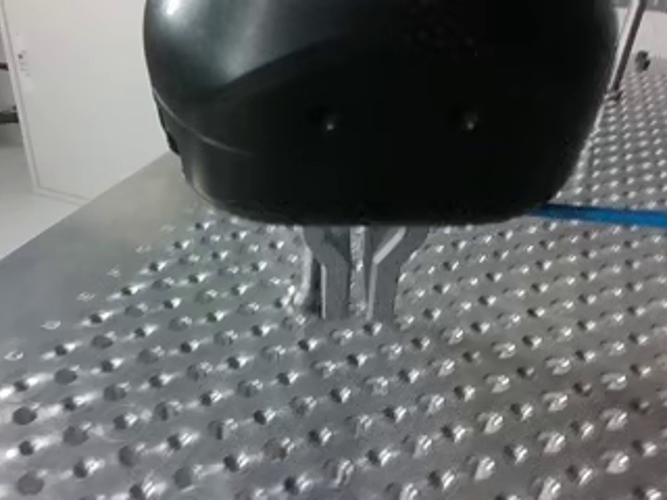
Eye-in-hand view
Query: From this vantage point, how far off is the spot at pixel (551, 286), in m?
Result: It's about 0.289 m away.
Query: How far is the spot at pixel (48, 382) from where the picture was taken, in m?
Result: 0.213 m, roughly.
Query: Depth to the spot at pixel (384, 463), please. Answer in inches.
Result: 7.8 in from the camera.
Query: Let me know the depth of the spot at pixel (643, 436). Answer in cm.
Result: Roughly 21.7 cm.
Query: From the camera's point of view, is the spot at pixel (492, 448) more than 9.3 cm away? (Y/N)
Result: Y
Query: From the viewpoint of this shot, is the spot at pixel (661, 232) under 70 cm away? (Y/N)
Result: Y
